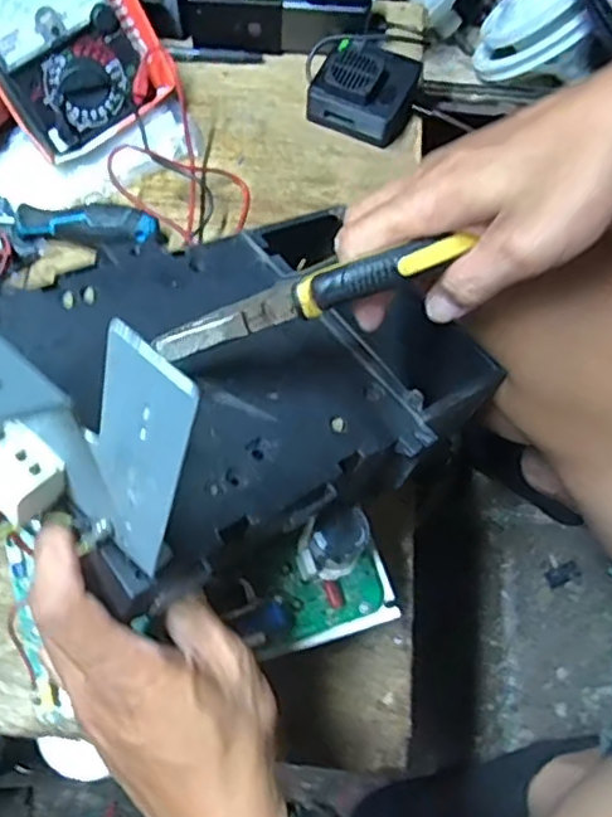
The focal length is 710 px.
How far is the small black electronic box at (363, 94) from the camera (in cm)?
60.3
